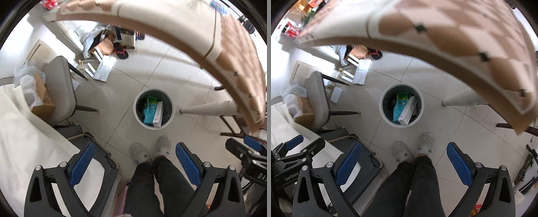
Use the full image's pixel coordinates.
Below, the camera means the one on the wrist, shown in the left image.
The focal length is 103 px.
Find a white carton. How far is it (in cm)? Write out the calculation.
Pixel: (158, 114)
Edge pixels: (156, 128), (160, 101)
Span in the image = √((160 − 156)² + (128 − 101)²) = 27 px
Real span ≈ 16.9 cm
Distance = focal length × real span ÷ span in the image = 103 × 16.9 ÷ 27 = 64.5 cm
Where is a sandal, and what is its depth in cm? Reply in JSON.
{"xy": [121, 51], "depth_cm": 92.8}
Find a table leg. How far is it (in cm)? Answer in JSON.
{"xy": [208, 109], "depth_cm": 46.8}
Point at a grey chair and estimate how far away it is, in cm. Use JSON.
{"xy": [61, 90], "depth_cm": 43.3}
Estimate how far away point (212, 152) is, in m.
0.862
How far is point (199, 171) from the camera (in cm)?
6.1
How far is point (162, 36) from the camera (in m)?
0.158
